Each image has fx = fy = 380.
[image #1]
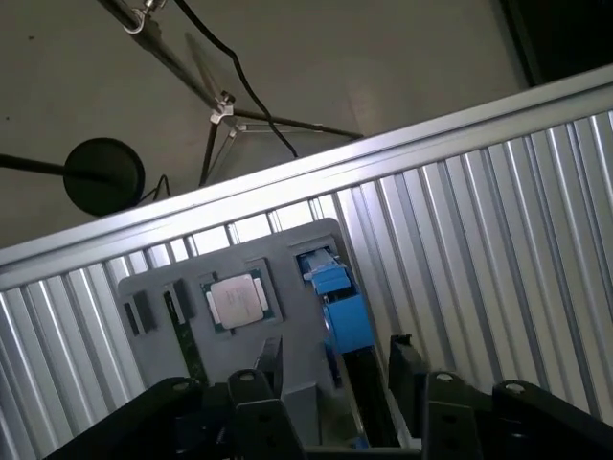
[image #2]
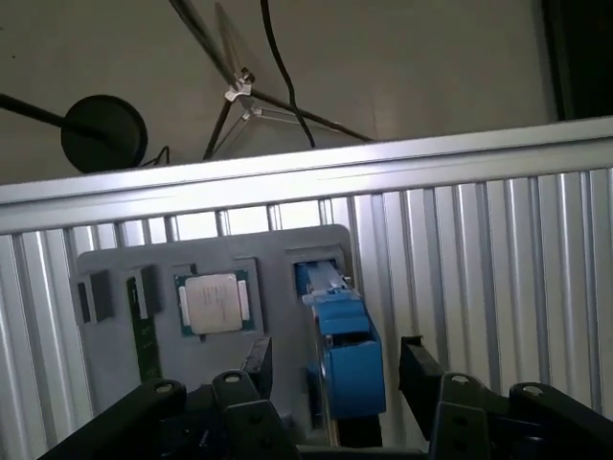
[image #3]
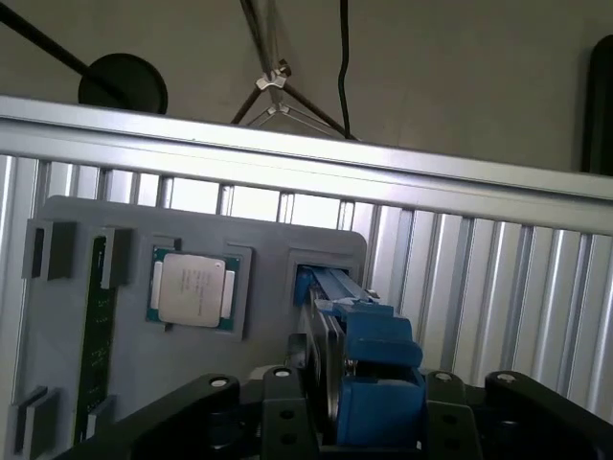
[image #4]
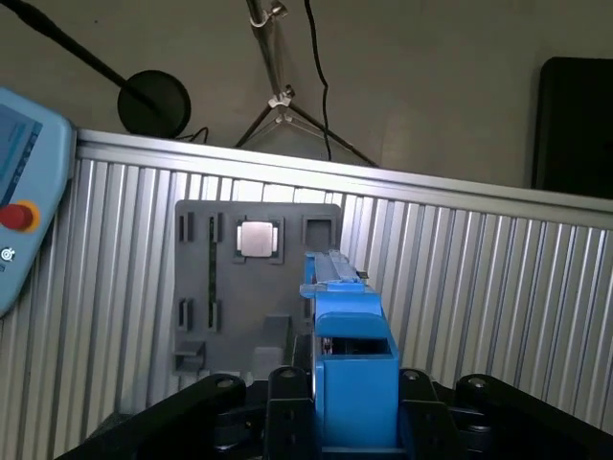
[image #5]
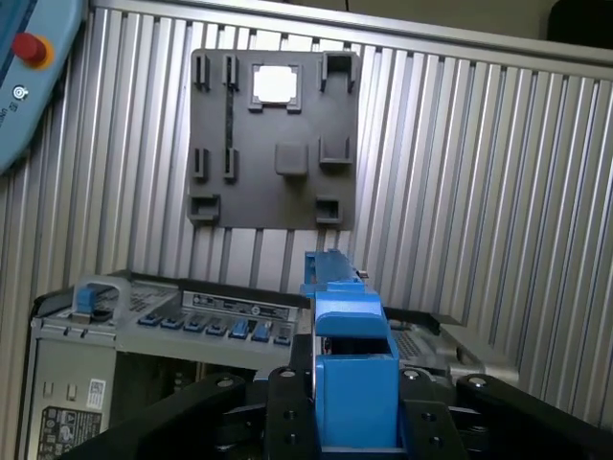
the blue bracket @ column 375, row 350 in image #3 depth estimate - 98 mm
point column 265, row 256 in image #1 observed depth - 340 mm
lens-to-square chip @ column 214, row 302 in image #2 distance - 274 mm
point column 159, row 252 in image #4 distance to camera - 482 mm
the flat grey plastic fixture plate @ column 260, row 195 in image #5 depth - 476 mm
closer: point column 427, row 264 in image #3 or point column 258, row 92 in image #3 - point column 427, row 264 in image #3
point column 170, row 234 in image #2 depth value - 293 mm
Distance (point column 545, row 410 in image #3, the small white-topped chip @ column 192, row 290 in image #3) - 186 mm
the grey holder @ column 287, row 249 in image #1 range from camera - 339 mm
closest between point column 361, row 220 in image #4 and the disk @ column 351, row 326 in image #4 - the disk @ column 351, row 326 in image #4
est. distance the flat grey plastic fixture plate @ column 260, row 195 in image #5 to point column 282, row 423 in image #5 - 401 mm
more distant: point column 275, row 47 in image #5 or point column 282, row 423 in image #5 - point column 275, row 47 in image #5
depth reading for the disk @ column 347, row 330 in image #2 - 137 mm
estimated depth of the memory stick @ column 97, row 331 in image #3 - 225 mm
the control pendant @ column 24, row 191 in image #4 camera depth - 440 mm
